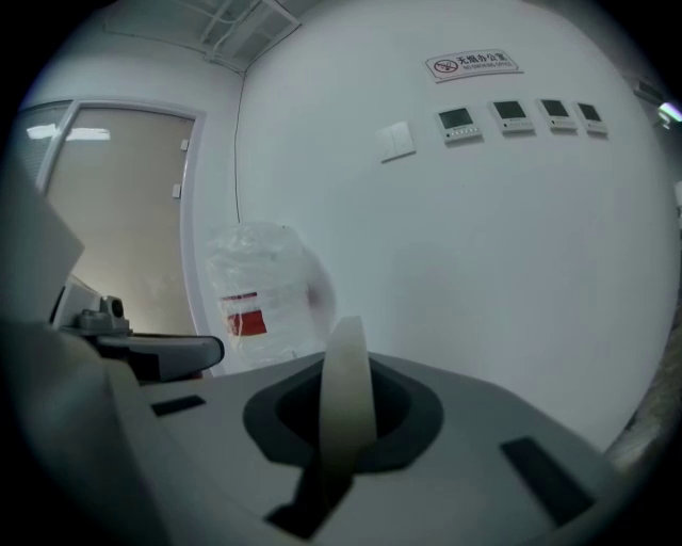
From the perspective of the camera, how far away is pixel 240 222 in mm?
723

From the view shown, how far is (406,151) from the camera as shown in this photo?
0.999 feet

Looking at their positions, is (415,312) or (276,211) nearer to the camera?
(415,312)

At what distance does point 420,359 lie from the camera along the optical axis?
0.349m

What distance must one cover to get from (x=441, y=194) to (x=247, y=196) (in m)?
0.802

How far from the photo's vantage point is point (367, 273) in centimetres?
40.1

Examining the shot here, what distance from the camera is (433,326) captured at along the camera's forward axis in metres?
0.328

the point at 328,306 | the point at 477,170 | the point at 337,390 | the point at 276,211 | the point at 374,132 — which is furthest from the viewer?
the point at 276,211

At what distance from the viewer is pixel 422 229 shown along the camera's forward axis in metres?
0.318

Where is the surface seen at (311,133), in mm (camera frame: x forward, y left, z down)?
(432, 111, -462)

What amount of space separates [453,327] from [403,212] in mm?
280

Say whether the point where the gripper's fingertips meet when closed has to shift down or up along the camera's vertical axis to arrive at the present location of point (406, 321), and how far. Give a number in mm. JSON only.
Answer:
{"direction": "down", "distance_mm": 67}

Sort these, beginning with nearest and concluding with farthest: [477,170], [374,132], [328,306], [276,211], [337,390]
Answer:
[337,390]
[477,170]
[374,132]
[328,306]
[276,211]

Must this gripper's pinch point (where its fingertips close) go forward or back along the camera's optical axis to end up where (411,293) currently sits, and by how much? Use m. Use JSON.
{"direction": "forward", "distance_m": 0.241}

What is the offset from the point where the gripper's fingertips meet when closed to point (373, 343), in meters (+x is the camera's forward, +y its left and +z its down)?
(0.310, -0.087, 0.147)

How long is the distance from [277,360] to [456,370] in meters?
0.440

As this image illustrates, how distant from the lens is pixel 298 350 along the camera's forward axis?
1.243 ft

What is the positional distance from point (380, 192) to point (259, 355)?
497 millimetres

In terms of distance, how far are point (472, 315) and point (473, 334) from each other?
0.149ft

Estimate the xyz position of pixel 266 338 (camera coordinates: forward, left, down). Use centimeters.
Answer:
(34.1, 18.4, 15.9)

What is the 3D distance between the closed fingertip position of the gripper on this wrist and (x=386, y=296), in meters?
0.296

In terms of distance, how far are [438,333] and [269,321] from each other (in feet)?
1.285

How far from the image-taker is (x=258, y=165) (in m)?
0.602

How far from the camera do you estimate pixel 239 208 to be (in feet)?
2.367

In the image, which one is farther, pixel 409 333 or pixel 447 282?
pixel 409 333

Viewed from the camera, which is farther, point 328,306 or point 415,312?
point 328,306

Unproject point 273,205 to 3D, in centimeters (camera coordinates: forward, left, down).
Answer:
(56.5, 27.8, -25.8)
